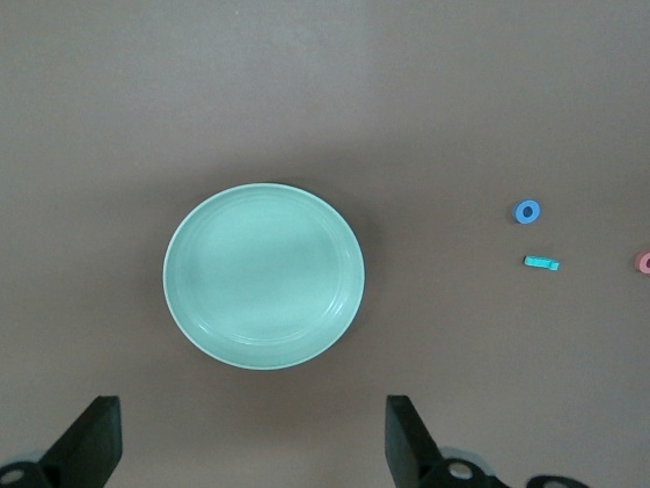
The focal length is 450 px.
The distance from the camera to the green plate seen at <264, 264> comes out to 45.9 centimetres.
